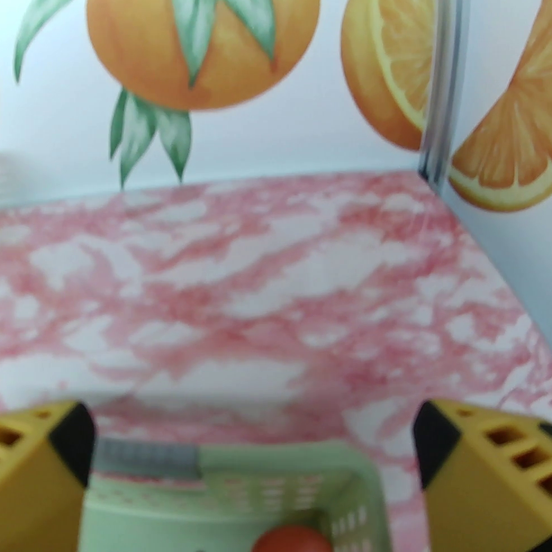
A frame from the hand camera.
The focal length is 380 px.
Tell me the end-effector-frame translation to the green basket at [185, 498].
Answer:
3.4 centimeters left, 8.3 centimeters down and 1.4 centimeters forward to reach the green basket at [185, 498].
